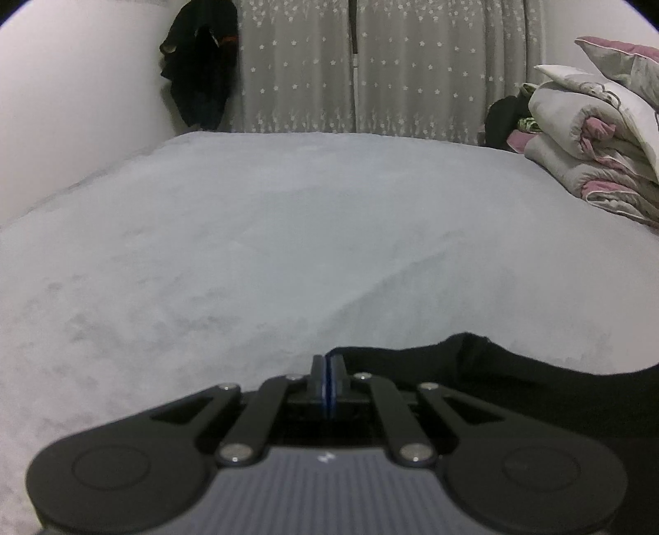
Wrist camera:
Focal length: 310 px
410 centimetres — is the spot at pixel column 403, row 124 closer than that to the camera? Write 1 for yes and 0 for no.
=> 1
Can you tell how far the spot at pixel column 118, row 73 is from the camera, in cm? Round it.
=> 117 centimetres
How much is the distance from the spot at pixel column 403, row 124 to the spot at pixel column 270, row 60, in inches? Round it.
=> 41 inches
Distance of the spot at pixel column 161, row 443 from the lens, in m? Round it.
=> 0.06 metres
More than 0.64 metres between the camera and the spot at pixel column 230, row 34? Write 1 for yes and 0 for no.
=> 1
